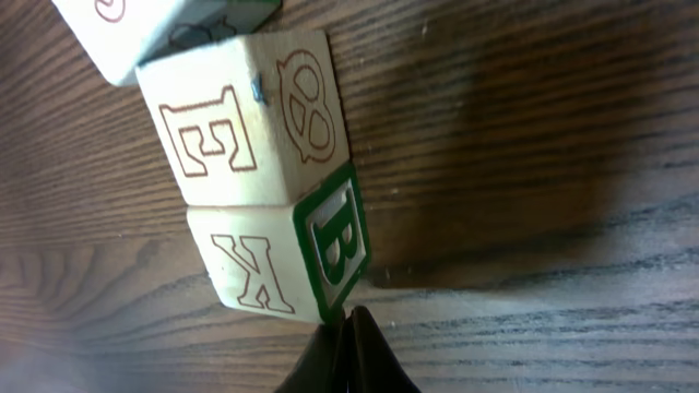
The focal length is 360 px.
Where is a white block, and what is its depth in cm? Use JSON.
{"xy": [253, 151], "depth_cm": 6.5}
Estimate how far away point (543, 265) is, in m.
0.082
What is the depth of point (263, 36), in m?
0.061
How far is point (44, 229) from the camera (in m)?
0.185
